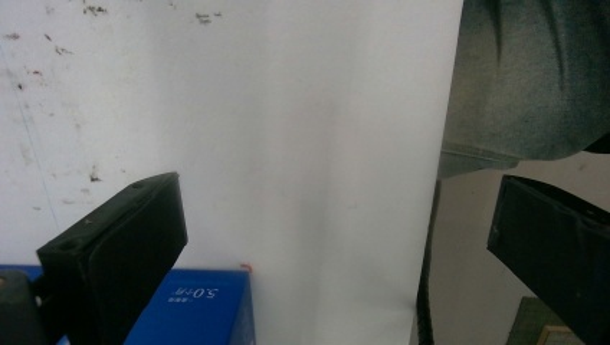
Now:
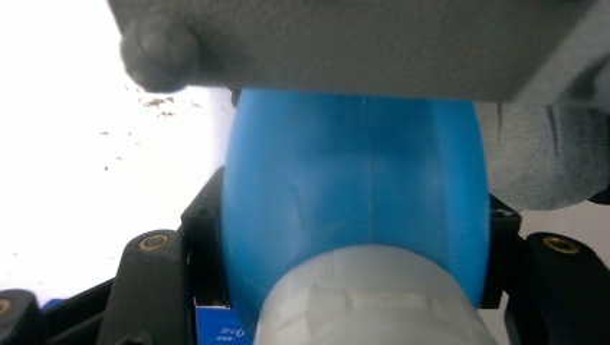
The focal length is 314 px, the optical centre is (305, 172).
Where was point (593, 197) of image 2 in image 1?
[594, 144]
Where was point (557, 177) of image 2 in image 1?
[561, 116]
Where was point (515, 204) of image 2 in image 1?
[514, 152]
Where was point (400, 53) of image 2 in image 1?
out of view
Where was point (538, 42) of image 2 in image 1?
moved
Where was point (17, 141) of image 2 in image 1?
out of view
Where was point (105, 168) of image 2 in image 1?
[21, 86]
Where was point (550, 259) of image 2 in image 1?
on the gripper
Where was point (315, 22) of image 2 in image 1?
moved
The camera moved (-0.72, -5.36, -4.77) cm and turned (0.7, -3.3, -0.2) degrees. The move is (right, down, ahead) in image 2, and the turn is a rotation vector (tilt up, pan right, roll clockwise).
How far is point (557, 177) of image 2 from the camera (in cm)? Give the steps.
In image 1: (561, 116)
Lens distortion: small
Without the rotation = (561, 116) rotated by (-0.7, 3.3, 0.2) degrees = (592, 118)
Shift in y = 118 - 177 = -59 px
Pixels from centre = 118 - 172 = -54 px
Depth = (focal length * move down - pixels from centre * move ahead) / shift = (314 * (-5.36) - (-54) * (-4.77)) / (-59) = (-1683.04 - 257.58) / (-59) = -1940.62 / (-59) = 32.9 cm
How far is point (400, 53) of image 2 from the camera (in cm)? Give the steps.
In image 1: out of view, so can't triangulate
Depth by eye: about 3.9 cm
